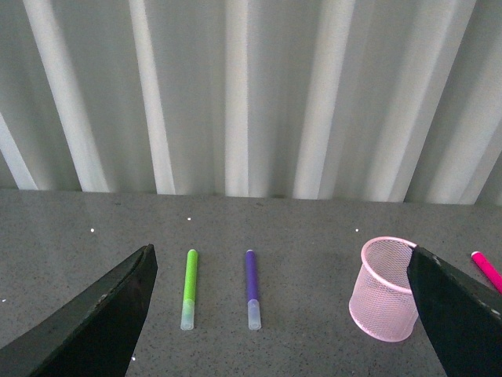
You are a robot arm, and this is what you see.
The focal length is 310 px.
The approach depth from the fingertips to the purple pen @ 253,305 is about 0.203 m.
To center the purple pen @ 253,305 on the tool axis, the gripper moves 0.005 m to the left and 0.263 m down.
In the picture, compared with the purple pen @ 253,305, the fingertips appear higher.
